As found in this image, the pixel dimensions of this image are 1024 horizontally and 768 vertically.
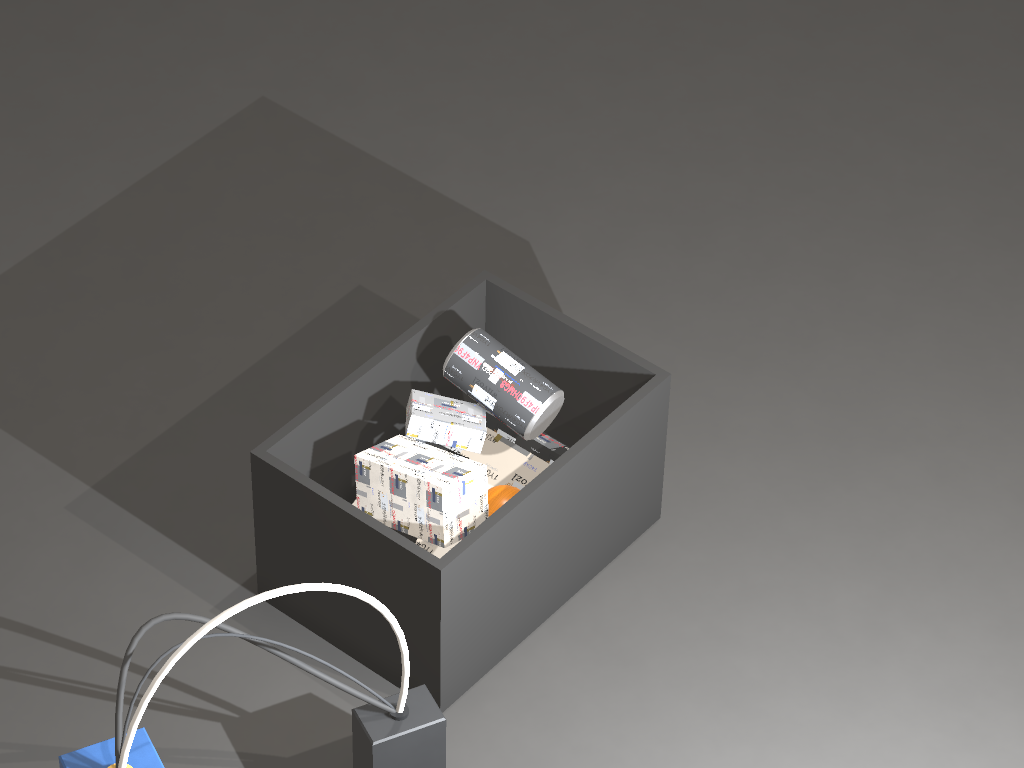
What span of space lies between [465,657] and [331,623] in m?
0.159

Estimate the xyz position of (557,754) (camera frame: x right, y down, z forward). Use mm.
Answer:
(47, 384, 3181)

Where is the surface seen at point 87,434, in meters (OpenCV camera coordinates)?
(-0.486, 0.058, 3.513)

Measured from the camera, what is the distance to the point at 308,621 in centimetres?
329.2

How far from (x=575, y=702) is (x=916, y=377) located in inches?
25.75

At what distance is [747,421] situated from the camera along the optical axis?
355.1cm

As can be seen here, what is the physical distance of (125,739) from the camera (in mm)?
2915

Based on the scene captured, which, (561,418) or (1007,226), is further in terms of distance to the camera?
(1007,226)

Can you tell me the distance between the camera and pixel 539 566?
10.639 feet

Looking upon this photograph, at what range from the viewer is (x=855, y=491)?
3.470 meters

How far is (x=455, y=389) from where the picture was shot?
345.0 centimetres

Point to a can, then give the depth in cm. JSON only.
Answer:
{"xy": [503, 384], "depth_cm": 326.3}

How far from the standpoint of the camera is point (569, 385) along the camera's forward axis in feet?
11.133

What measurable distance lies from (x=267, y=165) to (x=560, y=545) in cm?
84.1

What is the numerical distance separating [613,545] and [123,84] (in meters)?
1.043

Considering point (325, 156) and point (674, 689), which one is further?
point (325, 156)

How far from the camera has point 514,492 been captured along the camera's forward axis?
10.679 ft

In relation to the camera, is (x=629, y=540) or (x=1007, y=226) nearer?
(x=629, y=540)
